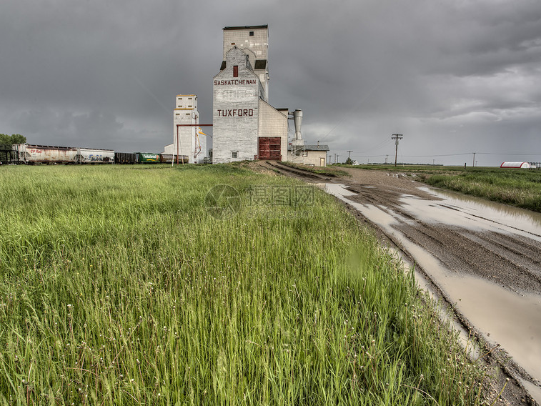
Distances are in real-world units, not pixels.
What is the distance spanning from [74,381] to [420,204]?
40.1 feet

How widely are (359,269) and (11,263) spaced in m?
4.97

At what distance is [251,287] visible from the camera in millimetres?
2914

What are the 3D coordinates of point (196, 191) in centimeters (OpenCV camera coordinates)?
(-287, -46, 985)

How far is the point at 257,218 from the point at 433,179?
2106 cm

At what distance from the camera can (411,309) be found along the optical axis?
283cm

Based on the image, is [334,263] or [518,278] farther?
[518,278]

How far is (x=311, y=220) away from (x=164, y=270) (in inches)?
144

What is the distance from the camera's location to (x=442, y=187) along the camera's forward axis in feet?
63.0

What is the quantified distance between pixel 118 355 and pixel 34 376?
475mm

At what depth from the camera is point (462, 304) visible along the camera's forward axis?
11.5 feet

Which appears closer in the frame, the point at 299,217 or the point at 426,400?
the point at 426,400

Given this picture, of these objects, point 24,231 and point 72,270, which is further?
point 24,231

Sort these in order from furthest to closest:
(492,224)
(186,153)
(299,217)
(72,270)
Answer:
(186,153) → (492,224) → (299,217) → (72,270)

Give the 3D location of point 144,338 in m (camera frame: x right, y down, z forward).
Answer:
(-1.05, 1.12, 2.09)

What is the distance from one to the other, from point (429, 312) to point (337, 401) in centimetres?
157

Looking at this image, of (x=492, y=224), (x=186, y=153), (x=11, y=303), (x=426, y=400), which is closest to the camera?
(x=426, y=400)

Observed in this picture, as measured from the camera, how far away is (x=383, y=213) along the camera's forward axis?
930 cm

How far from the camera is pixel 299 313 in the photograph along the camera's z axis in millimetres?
2672

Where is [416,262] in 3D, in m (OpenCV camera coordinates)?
(2.65, 1.09, 4.83)

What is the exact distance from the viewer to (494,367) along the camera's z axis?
2397mm

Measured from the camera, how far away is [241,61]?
3513 cm

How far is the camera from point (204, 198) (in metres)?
8.75
